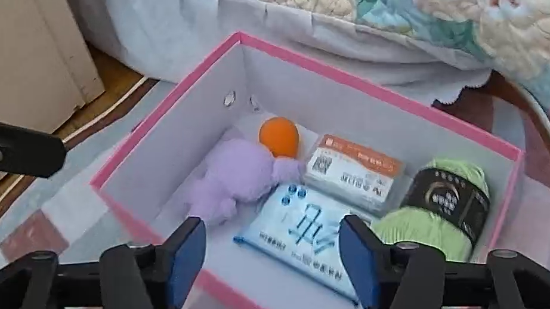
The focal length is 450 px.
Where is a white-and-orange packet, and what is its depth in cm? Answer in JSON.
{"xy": [357, 170], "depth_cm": 39.9}
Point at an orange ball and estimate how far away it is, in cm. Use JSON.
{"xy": [280, 135], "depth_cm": 42.9}
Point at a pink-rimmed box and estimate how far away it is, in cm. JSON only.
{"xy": [169, 98], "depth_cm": 37.6}
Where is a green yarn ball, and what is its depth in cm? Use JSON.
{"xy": [444, 209], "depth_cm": 32.4}
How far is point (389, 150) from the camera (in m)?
0.406
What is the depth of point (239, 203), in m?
0.417
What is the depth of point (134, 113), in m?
0.511
